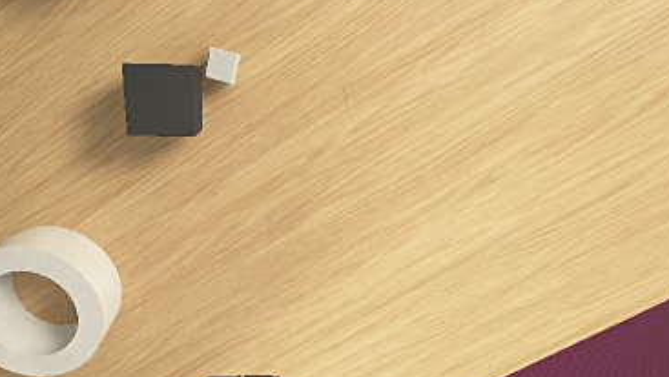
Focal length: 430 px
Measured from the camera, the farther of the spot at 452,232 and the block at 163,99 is the spot at 452,232.
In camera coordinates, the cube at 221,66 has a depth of thirty centimetres.
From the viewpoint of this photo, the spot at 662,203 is forty-one centimetres away.
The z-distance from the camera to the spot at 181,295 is thirty-five centimetres.
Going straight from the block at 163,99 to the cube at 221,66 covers five centimetres.
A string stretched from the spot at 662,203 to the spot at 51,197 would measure fifty-one centimetres.
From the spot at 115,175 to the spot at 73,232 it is six centimetres.
